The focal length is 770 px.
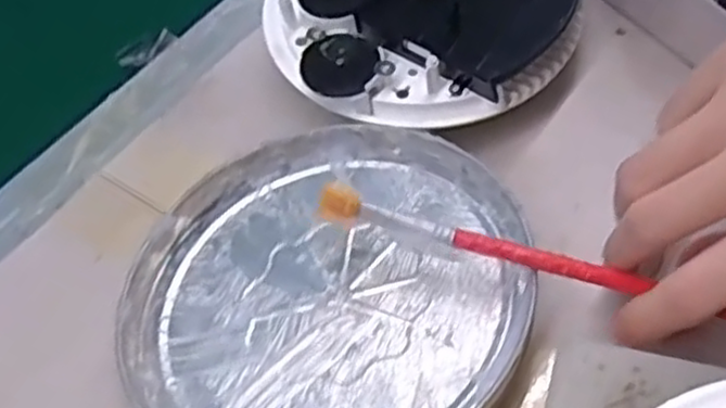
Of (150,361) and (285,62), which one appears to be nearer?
(150,361)

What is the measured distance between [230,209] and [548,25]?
0.135 metres

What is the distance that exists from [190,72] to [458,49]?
0.129 m

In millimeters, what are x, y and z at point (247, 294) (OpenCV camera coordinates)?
(-37, 30, 265)

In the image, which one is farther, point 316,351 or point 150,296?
point 150,296

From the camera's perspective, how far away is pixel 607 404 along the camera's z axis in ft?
0.661

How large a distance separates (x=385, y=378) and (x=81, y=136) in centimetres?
17.5

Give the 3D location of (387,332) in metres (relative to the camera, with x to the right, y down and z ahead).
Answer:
(0.008, 0.041, 0.246)

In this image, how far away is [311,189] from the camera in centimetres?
28.9

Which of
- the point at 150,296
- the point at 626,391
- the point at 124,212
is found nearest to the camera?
the point at 626,391

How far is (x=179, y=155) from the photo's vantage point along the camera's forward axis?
0.321m

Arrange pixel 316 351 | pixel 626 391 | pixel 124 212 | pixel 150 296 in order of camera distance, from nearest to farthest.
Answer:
pixel 626 391 < pixel 316 351 < pixel 150 296 < pixel 124 212

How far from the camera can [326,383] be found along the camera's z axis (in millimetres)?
241

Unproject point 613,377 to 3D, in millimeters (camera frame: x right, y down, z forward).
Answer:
(69, 48, 205)

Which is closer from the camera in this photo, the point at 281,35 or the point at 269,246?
the point at 269,246

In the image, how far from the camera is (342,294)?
0.258m

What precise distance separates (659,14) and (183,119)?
0.198 m

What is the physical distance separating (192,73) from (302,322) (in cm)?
14.4

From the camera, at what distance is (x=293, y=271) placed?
267 millimetres

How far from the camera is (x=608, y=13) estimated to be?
1.060 ft

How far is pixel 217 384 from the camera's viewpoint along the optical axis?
9.75 inches

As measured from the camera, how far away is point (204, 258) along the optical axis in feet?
0.916

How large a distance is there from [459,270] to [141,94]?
0.170 metres
